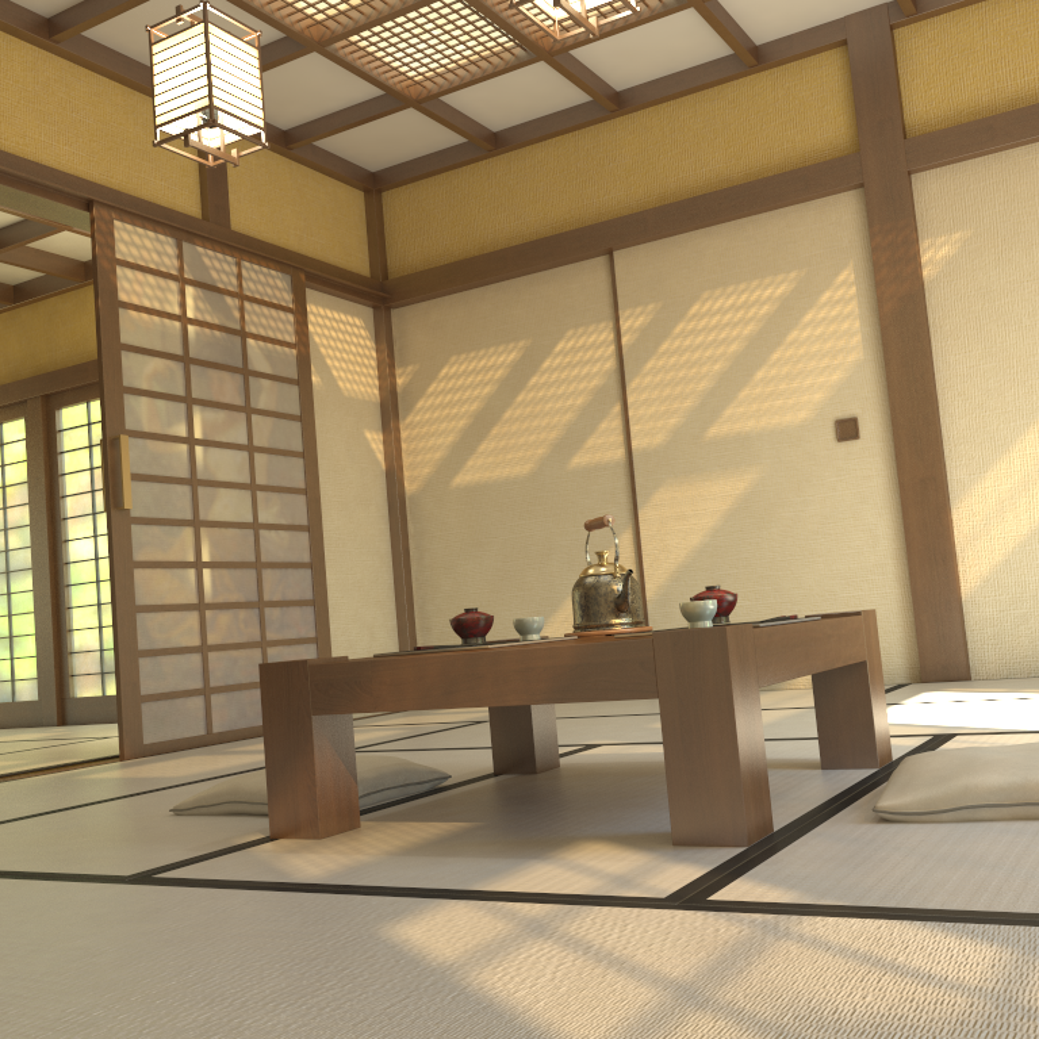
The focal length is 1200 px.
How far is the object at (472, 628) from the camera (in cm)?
268.4
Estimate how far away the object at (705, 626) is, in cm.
246.6
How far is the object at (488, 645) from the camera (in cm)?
272.0
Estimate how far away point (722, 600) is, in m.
2.48
